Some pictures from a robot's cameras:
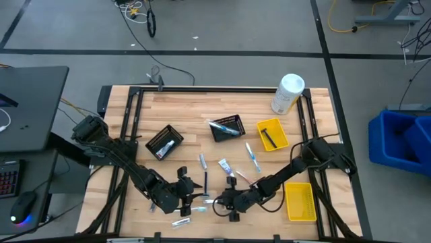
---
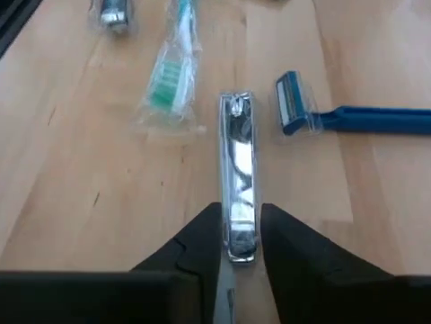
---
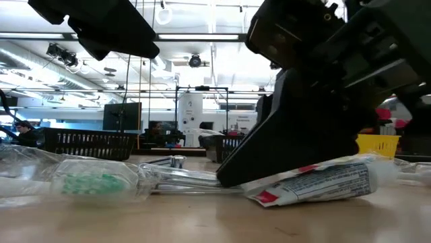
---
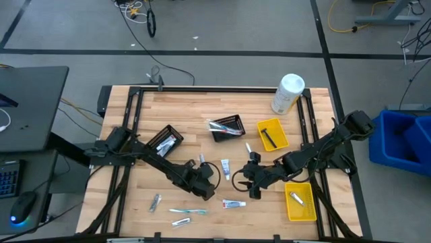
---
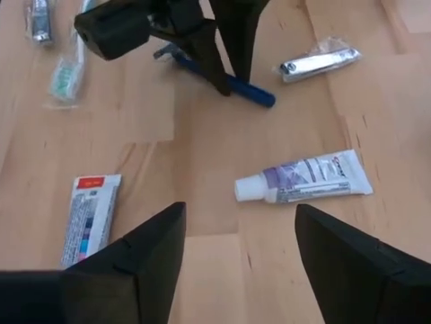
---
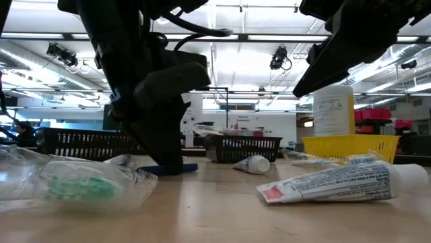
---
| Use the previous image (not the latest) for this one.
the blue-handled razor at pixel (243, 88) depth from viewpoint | 25 cm. |
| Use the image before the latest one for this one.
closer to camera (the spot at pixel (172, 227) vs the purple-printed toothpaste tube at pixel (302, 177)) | The spot at pixel (172, 227). |
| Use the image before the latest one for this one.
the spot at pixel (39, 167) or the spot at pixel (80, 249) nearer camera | The spot at pixel (80, 249). |
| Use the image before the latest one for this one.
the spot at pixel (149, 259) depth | 7 cm. |
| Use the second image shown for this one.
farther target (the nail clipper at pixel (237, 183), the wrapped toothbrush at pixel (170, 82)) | The wrapped toothbrush. |
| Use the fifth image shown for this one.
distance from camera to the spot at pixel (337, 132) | 24 cm. |
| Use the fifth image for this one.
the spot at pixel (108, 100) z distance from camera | 26 cm. |
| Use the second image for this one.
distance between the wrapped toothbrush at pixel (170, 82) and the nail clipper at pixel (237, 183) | 6 cm. |
